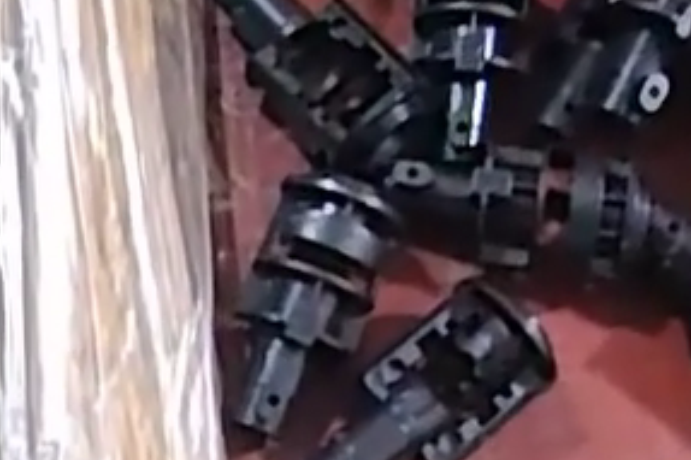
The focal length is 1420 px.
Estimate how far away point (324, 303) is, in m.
0.274
